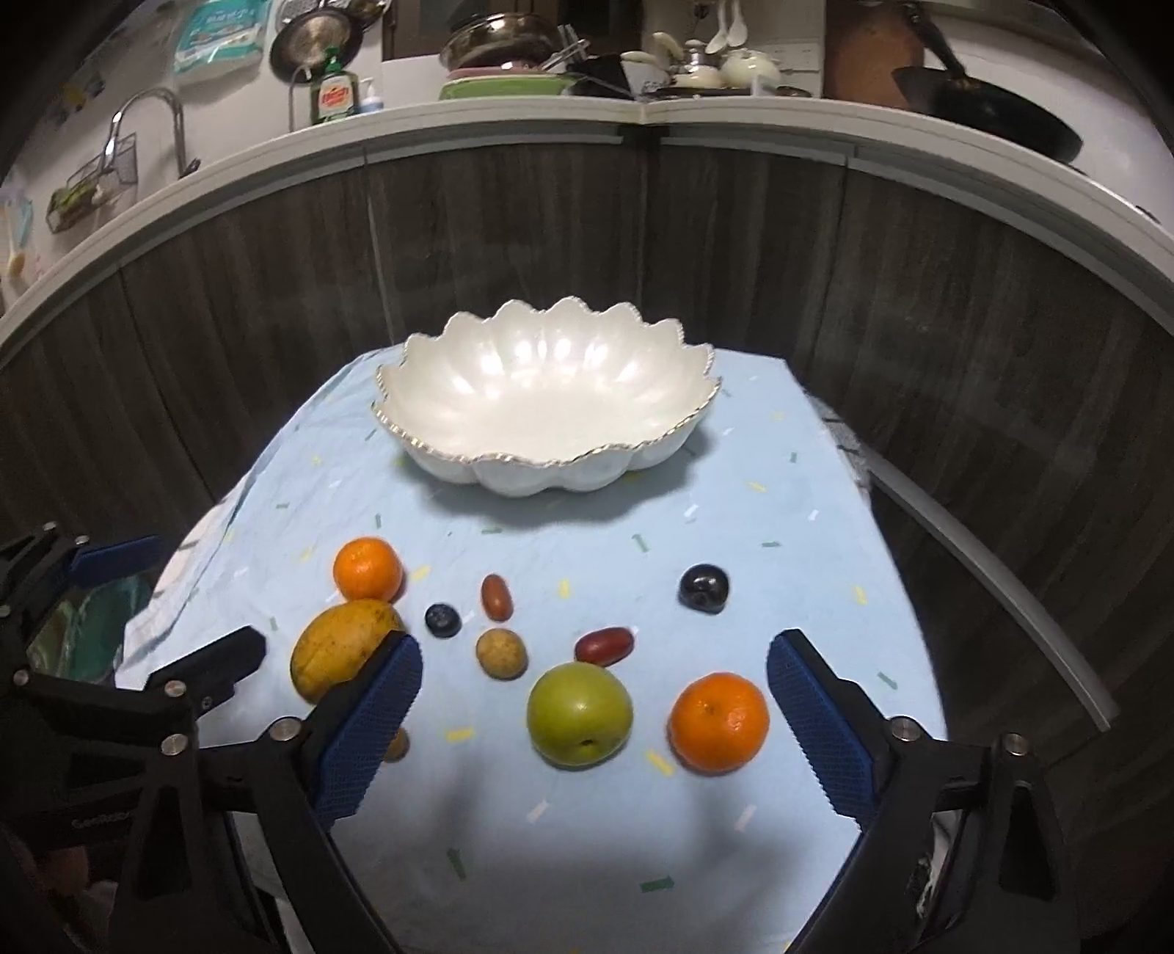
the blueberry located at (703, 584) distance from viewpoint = 24.6cm.
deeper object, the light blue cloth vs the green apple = The light blue cloth.
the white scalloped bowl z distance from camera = 42.0cm.
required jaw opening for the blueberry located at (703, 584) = 2.9cm.
